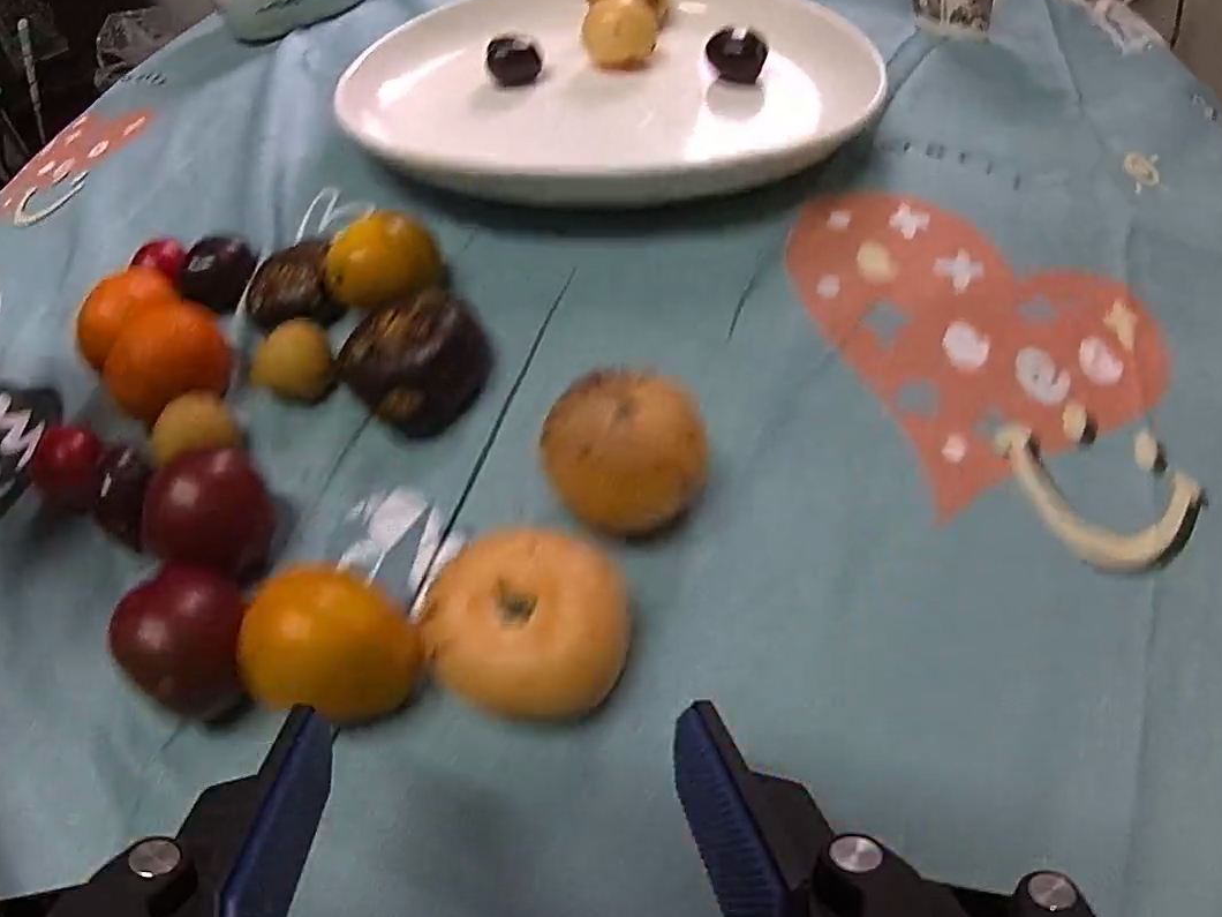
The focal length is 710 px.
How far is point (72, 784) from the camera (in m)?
0.17
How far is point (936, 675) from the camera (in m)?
0.15
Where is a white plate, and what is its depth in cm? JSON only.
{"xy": [588, 135], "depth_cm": 26.7}
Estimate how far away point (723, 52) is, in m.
0.26
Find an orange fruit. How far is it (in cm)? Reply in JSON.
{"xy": [172, 348], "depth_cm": 20.8}
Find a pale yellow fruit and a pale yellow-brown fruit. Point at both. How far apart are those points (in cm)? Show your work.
Pale yellow fruit: at (294, 359), depth ≈ 21.5 cm
Pale yellow-brown fruit: at (627, 437), depth ≈ 15.9 cm
Gap in the image plane ≈ 10.1 cm
Depth gap = 21.5 − 15.9 = 5.6 cm
Total distance = √(gap in the image plane² + depth gap²) = √(10.1² + 5.6²) = 11.5 cm
